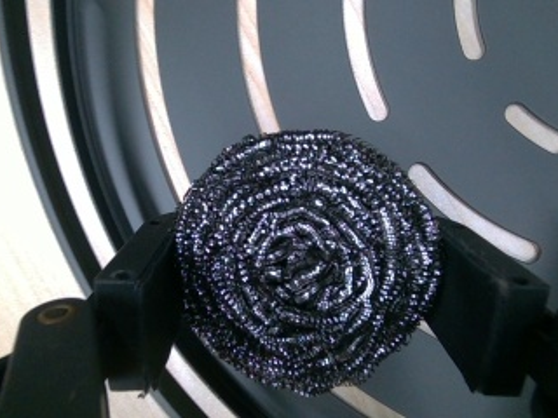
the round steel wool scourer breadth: 5.2 cm
